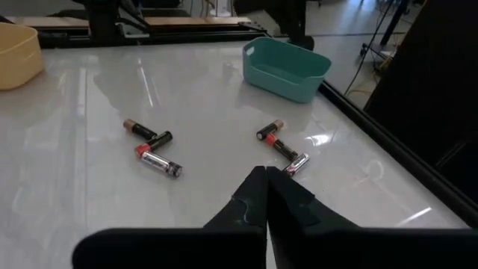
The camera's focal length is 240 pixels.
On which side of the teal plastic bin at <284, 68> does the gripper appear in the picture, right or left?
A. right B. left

B

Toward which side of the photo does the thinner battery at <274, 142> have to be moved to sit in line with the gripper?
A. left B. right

A

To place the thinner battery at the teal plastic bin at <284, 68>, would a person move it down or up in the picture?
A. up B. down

A

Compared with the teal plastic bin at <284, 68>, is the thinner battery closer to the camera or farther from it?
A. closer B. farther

A

